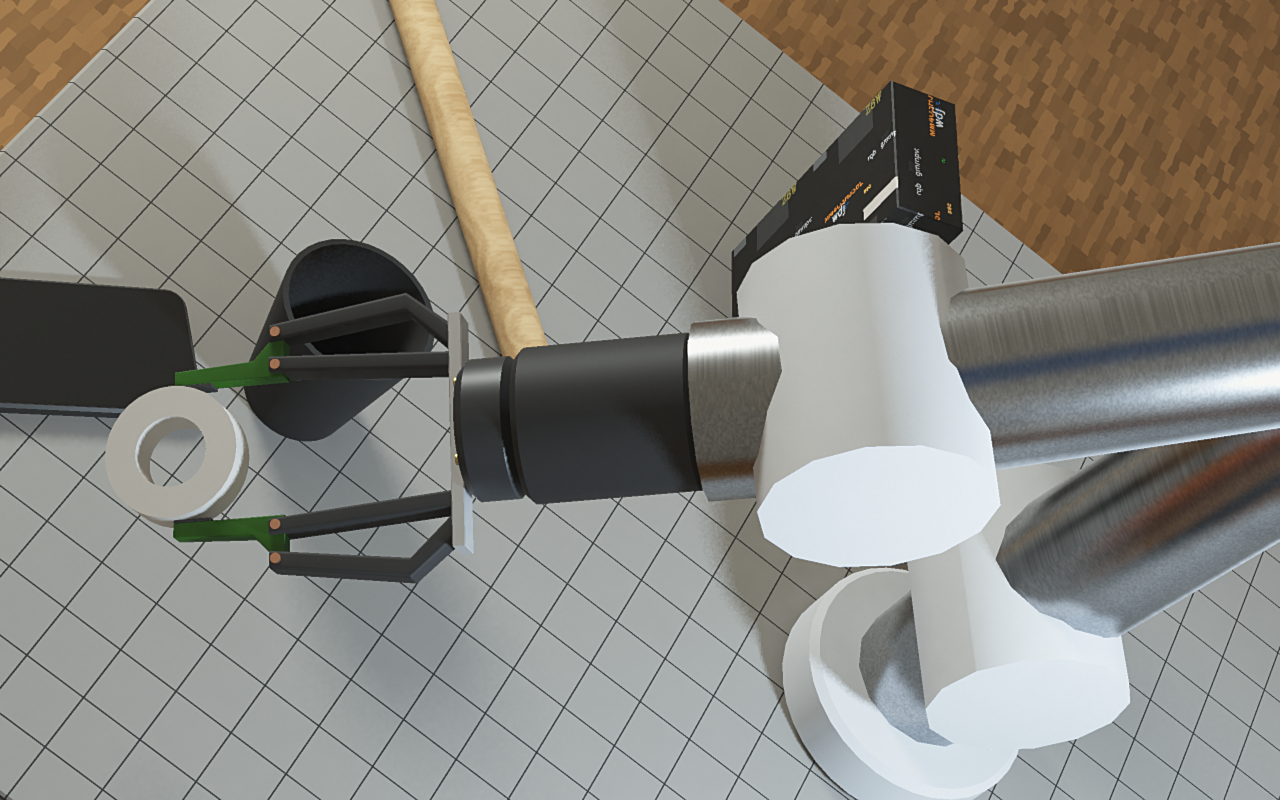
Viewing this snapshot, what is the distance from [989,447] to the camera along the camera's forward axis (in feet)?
3.75

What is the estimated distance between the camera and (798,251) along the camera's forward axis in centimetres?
117.0

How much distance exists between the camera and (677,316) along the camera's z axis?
5.094 feet

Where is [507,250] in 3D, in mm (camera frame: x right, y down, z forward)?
(-70, -79, 1482)

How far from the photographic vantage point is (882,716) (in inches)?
56.34

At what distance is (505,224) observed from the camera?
4.896ft

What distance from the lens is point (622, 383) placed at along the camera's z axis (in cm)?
116.7

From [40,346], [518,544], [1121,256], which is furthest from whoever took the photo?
[1121,256]

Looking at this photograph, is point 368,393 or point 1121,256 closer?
point 368,393

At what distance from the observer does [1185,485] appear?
126.6cm

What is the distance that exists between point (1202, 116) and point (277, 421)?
1.97 meters

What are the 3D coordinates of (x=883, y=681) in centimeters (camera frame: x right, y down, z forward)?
(12.4, 14.3, 142.3)

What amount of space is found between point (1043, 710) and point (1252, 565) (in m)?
0.35

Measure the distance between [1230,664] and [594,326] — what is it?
429 mm

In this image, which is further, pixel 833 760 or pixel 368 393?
pixel 833 760

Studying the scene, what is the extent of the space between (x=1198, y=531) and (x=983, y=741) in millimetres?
187

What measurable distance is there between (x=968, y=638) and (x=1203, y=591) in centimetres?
34.9

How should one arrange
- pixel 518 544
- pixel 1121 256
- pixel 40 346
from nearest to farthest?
pixel 40 346
pixel 518 544
pixel 1121 256

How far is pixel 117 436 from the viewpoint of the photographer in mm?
1224

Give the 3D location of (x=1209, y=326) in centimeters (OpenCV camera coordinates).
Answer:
(23.3, -3.0, 114.5)

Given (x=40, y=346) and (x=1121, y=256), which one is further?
(x=1121, y=256)

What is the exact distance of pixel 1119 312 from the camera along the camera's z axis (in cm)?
115.0

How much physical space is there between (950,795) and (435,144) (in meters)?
0.44
